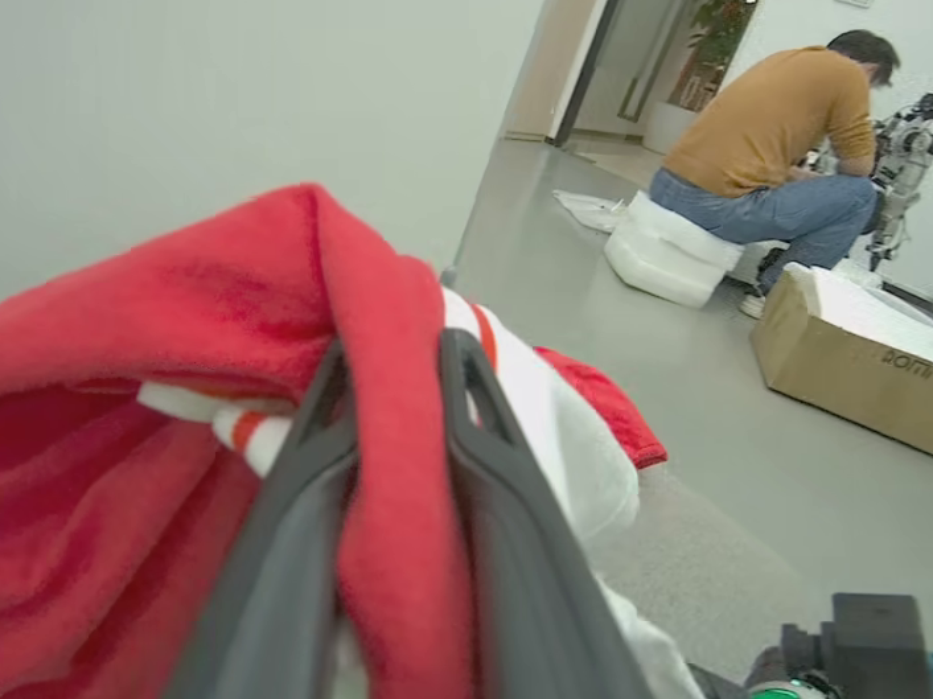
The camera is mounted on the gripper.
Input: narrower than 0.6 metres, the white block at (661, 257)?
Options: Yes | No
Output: Yes
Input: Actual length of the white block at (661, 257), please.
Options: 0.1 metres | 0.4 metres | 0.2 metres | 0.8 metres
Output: 0.4 metres
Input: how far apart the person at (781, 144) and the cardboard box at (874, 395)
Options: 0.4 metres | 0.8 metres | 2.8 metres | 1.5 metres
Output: 0.8 metres
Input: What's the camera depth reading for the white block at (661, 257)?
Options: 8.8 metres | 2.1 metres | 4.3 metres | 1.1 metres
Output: 2.1 metres
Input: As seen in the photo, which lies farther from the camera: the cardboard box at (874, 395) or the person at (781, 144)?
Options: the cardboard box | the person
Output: the person
